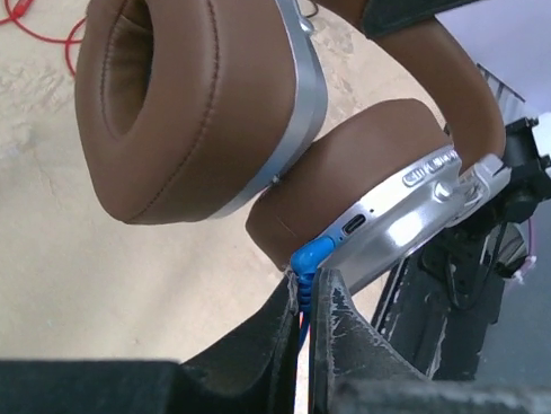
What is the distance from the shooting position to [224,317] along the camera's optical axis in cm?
43.4

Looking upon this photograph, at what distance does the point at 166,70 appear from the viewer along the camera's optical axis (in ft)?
0.380

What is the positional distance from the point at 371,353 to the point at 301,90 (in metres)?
0.067

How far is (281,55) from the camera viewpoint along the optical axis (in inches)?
4.58

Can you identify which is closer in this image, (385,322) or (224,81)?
(224,81)

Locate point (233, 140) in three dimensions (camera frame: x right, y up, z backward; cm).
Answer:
(-0.9, 1.5, -11.4)

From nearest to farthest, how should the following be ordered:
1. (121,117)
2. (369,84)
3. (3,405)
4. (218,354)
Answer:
1. (3,405)
2. (218,354)
3. (121,117)
4. (369,84)

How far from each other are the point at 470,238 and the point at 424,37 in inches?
13.64

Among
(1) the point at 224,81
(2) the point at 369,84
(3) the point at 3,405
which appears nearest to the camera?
(3) the point at 3,405

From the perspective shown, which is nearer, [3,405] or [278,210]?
[3,405]

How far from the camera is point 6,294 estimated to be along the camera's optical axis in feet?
1.280

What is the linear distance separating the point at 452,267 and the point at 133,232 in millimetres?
334

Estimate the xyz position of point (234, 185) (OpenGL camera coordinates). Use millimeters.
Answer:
(-10, 5, -124)

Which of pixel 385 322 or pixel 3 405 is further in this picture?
pixel 385 322

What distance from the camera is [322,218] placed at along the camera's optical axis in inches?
5.66

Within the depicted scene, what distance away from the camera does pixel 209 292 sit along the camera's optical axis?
1.441 feet

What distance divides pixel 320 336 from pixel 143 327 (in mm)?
344

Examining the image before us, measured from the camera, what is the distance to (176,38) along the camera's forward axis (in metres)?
0.114

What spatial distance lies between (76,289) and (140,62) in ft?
1.015

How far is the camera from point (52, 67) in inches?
19.30

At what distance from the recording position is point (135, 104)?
0.137 metres

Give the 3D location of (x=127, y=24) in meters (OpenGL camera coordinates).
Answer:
(-0.039, 0.049, -0.136)

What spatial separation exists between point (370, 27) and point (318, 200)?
167 millimetres
